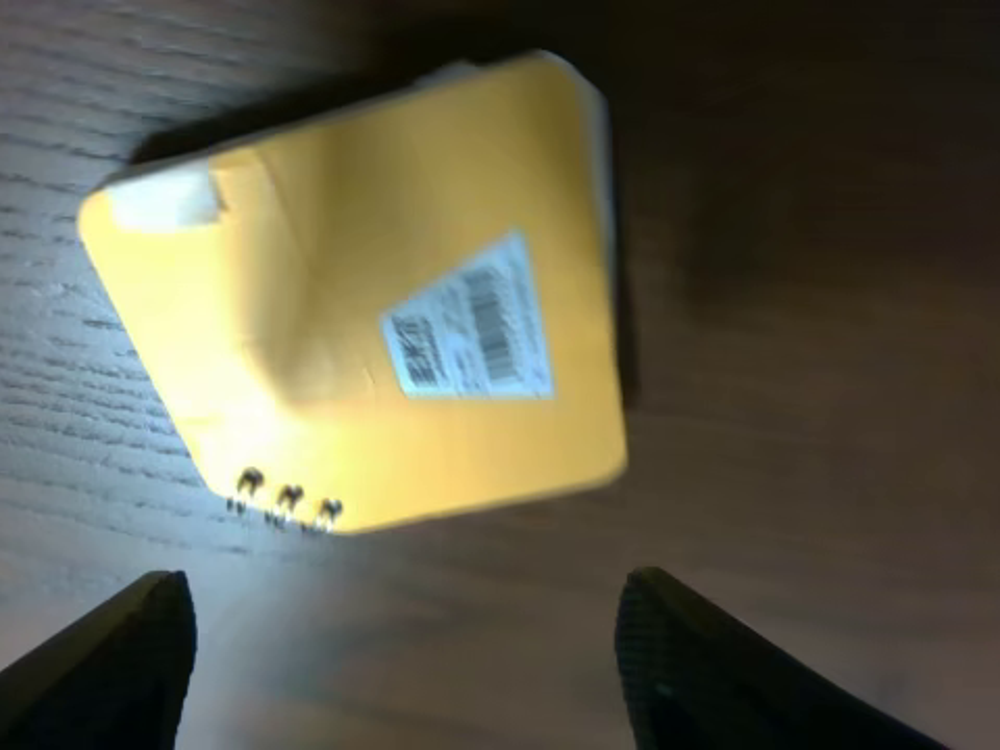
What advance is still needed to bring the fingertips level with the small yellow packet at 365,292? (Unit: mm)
30 millimeters
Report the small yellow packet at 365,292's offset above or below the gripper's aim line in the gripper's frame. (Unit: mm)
up 38 millimeters
